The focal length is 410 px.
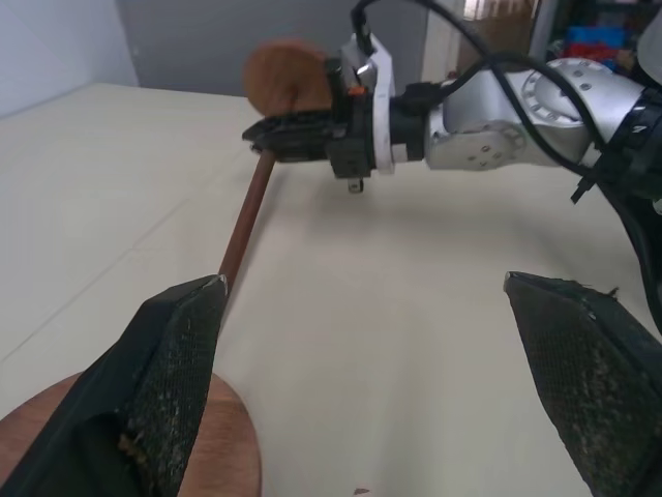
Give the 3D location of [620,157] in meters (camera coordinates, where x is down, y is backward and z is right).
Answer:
(-0.053, -0.232, 0.165)

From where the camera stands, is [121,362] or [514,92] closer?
[121,362]

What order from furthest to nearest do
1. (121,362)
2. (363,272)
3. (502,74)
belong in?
(363,272) → (502,74) → (121,362)

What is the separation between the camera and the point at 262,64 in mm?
322

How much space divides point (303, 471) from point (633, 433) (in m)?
0.17

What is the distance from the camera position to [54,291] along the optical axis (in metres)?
0.30

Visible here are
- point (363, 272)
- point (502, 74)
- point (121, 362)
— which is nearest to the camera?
point (121, 362)

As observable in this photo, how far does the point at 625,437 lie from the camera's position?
0.204 ft

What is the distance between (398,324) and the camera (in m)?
0.27

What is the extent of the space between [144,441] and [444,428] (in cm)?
18.5

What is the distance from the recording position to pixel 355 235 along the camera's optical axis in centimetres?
34.1

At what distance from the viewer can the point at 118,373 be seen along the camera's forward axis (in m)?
0.06

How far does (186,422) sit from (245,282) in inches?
9.03

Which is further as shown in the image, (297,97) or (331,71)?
(297,97)

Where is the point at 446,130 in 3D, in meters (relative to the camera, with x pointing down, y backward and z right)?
(-0.079, -0.269, 0.076)

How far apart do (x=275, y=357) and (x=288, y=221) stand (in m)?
0.15

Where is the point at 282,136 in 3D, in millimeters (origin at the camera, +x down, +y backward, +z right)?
(-87, -312, -37)

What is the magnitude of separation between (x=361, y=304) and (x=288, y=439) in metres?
0.10

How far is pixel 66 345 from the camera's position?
260 millimetres

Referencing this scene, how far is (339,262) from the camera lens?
0.32 metres

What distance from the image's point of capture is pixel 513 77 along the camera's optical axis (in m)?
0.26

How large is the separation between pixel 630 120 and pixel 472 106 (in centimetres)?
8.7

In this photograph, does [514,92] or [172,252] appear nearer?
[514,92]
